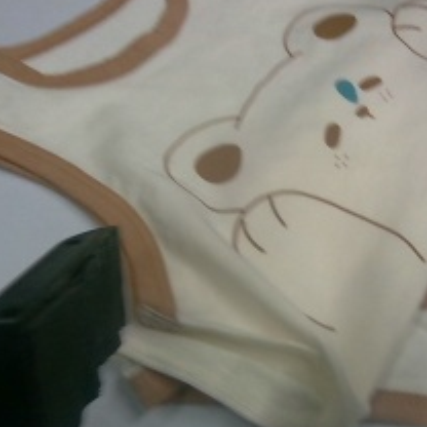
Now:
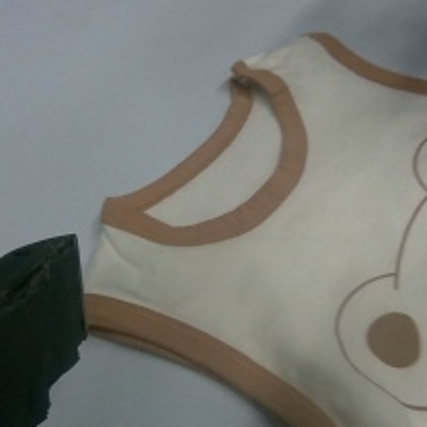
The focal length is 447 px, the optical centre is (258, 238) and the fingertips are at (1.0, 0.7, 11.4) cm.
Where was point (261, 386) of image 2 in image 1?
[86, 191]
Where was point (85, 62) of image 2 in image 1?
out of view
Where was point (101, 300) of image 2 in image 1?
out of view
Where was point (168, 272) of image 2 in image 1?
[27, 104]
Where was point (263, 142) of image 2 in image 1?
[146, 12]
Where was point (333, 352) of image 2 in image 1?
[161, 170]
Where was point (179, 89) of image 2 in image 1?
out of view
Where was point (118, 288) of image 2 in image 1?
out of view
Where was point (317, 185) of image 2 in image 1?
[186, 47]
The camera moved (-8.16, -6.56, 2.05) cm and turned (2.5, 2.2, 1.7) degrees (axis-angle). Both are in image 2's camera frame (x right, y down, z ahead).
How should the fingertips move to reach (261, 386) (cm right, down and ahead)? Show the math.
Same point in image 1: (86, 191)
Lens distortion: small
Without the rotation = (86, 191) rotated by (-2.5, -2.2, -1.7) degrees = (66, 215)
Disparity in x = 66 - 261 = -195 px
Pixels from centre = 66 - 258 = -192 px
Depth = (focal length · move right - pixels from centre · move ahead) / disparity = (447 · (-8.16) - (-192) · 2.05) / (-195) = (-3647.52 - (-393.6)) / (-195) = -3253.92 / (-195) = 16.7 cm
Right of the camera = (x - centre x) · depth / focal length = (261 - 258) · 16.7 / 447 = 0.1 cm
Down from the camera = (y - centre y) · depth / focal length = (386 - 238) · 16.7 / 447 = 5.5 cm
From the fingertips = (right, down, depth) - fingertips = (0.1, 5.5, 16.7) - (1.0, 0.7, 11.4) = (-0.9, 4.8, 5.3) cm
If I closed now, would that point be between the fingertips? no
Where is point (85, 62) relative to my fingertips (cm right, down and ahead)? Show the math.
Same point in image 1: out of view, so can't triangulate
Depth by eye ≈ 26.5 cm
Right of the camera ≈ -10.4 cm
Down from the camera ≈ -10.5 cm
From the fingertips = (right, down, depth) - fingertips = (-10.4, -10.5, 26.5) - (1.0, 0.7, 11.4) = (-11.4, -11.2, 15.1) cm
If I closed now, would that point be between the fingertips? no
